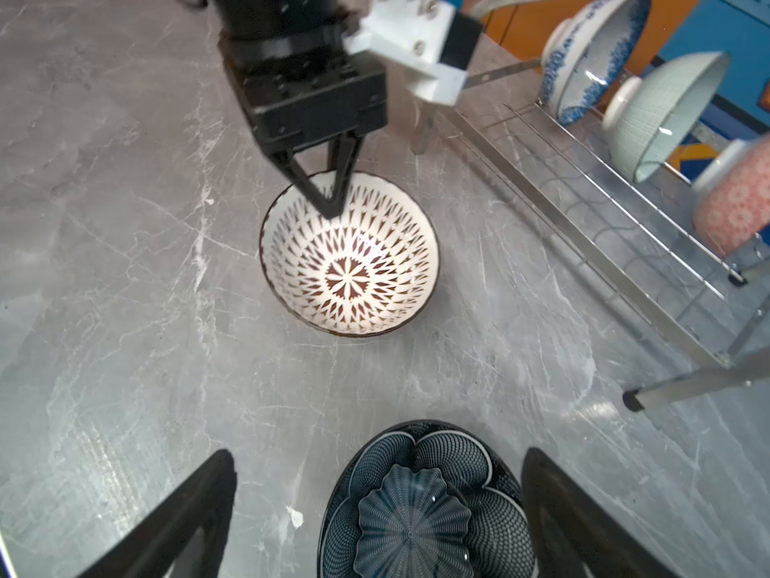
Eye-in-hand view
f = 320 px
What's the along-axis gap between the gripper tips and the dish rack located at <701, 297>? In cm, please.
Answer: 24.6 centimetres
Left/right offset of the dish rack with respect to the end effector? In cm, please.
Answer: right by 34.6 centimetres
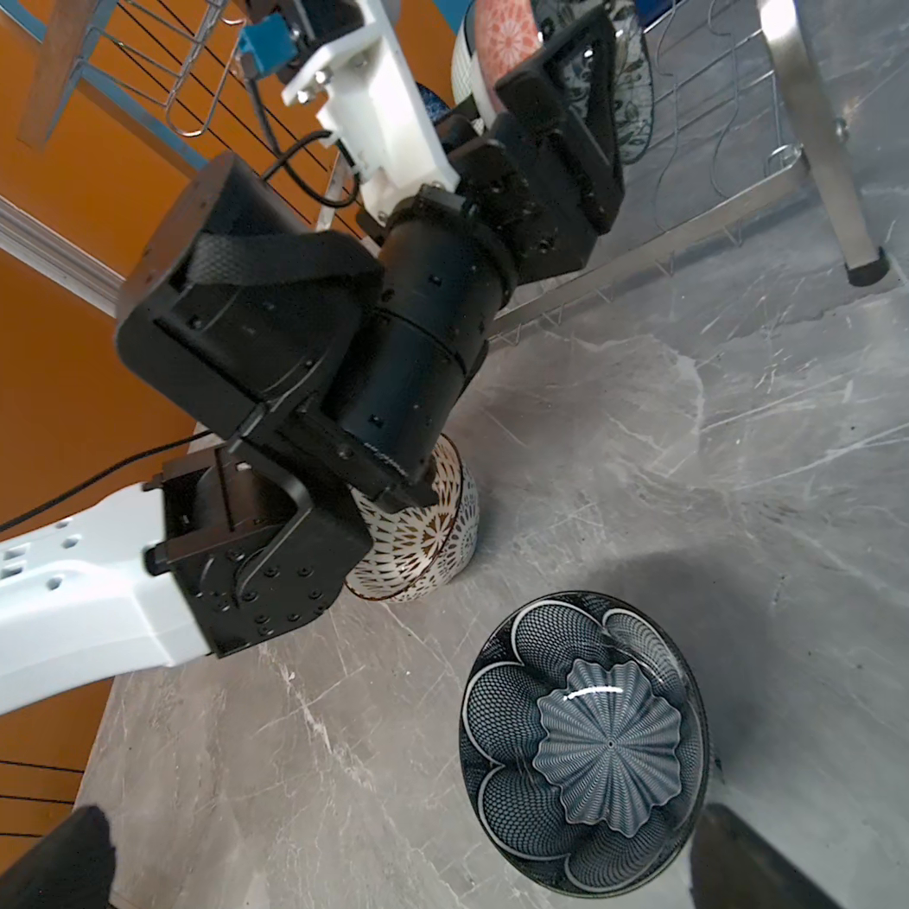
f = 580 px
What's the along-axis gap between the gripper tips and the white patterned bowl located at <415, 537>? In cm, please.
Answer: 29.1 centimetres
Left/right offset of the white patterned bowl located at <415, 537> with respect to the end effector? In cm, please.
Answer: right by 0.7 centimetres
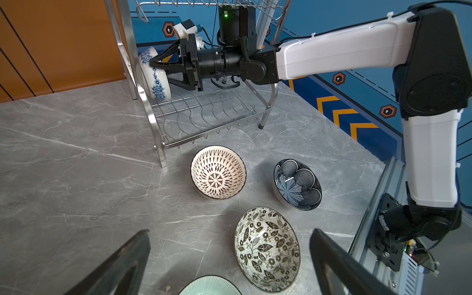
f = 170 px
What's the along-axis gap between the gripper tips and the floral bowl located at <266, 242>? In cm, please.
Answer: 14.3 centimetres
Left/right offset of the pale mint green bowl located at <209, 285> with respect to the end effector? In cm, please.
Answer: left by 3.1 centimetres
